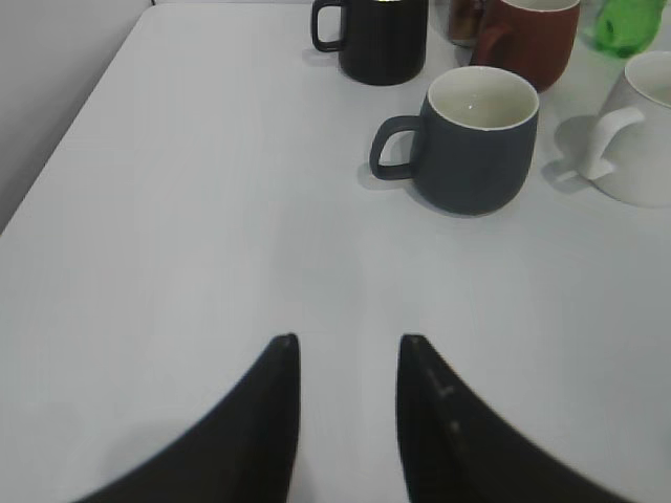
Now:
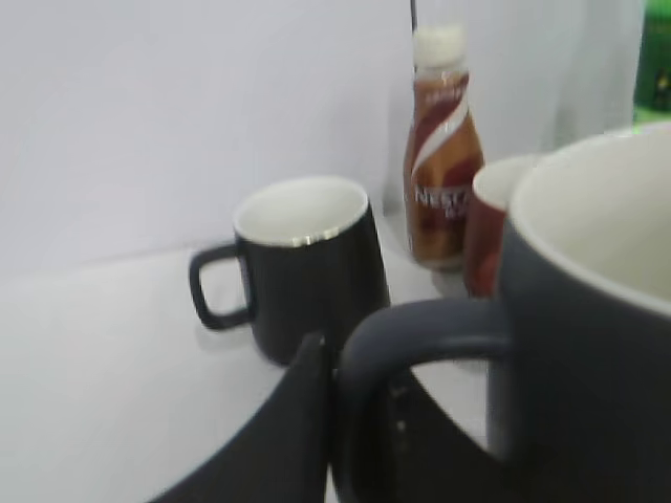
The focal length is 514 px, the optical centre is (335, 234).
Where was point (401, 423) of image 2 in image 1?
on the gripper
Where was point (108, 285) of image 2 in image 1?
[240, 18]
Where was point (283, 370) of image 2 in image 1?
[354, 83]
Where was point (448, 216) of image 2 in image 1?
[476, 7]
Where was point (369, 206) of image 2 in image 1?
out of view
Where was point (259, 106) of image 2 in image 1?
out of view
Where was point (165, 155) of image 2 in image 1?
out of view
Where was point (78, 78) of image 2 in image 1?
out of view
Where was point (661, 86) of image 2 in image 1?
out of view
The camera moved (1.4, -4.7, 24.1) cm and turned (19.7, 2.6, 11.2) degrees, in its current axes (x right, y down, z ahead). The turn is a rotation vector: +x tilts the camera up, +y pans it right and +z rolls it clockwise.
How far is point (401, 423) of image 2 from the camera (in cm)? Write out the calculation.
Match in image 1: it moves with the camera, so can't triangulate
Depth by eye ≈ 8.0 cm
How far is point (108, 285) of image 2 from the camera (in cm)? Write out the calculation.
Match in image 1: (240, 18)
Lens distortion: small
Corrected for the turn = (240, 18) rotated by (-19.7, -2.6, -11.2) degrees = (202, 227)
Disparity in x = 202 - 108 = 94 px
Pixels from centre = 202 - 335 = -133 px
Depth = (focal length × move right - pixels from centre × move ahead) / disparity = (514 × 1.4 - (-133) × 24.1) / 94 = (719.6 - (-3205.3)) / 94 = 3924.9 / 94 = 41.8 cm
